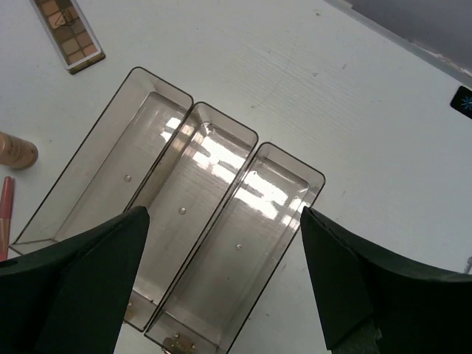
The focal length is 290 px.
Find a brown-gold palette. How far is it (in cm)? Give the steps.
Pixel: (68, 33)
Edges: (50, 38), (85, 20)
Size in the image = sqrt((85 - 50)^2 + (38 - 20)^2) = 39 px
Real size: about 5.1 cm
Depth = focal length * real size / size in the image = 290 * 5.1 / 39 = 37.9 cm
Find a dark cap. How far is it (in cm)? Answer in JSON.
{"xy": [16, 151], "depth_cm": 32.4}
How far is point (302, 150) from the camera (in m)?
0.362
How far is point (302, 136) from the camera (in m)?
0.365
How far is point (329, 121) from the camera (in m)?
0.367
